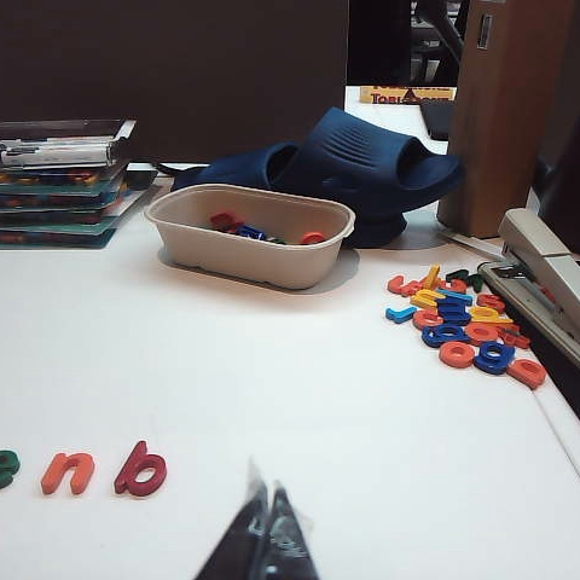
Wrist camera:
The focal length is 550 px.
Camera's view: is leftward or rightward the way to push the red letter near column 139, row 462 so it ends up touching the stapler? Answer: Rightward.
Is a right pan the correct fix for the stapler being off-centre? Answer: Yes.
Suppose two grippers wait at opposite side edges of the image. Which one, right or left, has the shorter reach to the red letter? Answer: Left.
